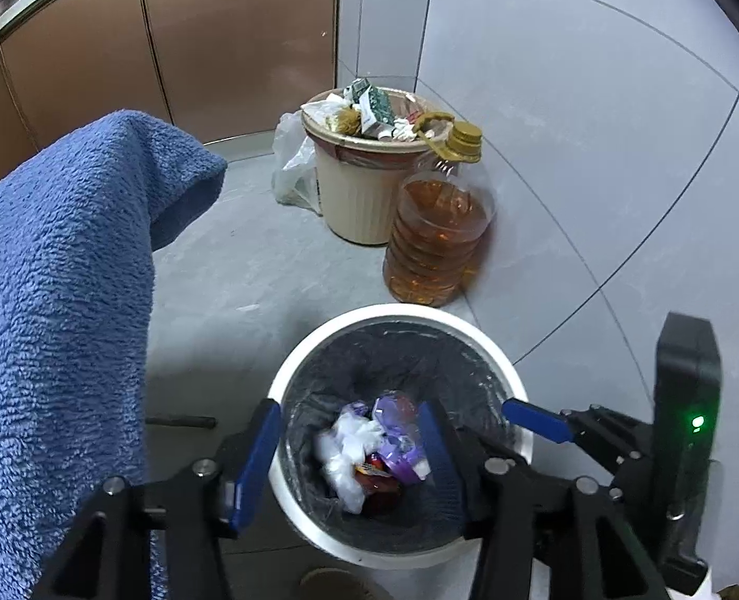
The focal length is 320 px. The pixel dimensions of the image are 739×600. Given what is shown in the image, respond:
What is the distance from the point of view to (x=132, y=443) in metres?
0.099

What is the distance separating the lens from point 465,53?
424 millimetres

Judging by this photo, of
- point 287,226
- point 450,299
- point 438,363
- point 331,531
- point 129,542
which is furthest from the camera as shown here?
point 287,226

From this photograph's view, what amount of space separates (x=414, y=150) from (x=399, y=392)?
361mm

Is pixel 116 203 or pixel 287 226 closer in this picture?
pixel 116 203

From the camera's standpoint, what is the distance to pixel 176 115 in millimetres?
643

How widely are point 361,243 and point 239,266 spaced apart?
0.894 ft

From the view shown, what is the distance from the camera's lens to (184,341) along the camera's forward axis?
1.804ft

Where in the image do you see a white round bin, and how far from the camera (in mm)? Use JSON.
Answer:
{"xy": [481, 338], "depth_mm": 308}

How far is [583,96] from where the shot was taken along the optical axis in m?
0.255

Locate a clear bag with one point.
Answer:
(292, 162)

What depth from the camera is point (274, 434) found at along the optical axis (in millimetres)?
103

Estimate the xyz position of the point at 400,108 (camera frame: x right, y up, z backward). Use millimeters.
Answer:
(70, 404, -590)

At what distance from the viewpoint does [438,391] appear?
0.389 meters

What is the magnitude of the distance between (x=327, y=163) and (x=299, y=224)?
0.727 ft

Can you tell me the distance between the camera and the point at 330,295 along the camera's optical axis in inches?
25.11

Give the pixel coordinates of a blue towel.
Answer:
(51, 293)

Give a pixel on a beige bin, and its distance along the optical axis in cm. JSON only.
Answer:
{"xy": [355, 199], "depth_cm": 58.0}

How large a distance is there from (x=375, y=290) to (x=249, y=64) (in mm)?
653

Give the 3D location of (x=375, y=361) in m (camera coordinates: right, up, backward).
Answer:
(0.008, -0.071, -0.370)

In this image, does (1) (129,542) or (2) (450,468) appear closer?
(1) (129,542)
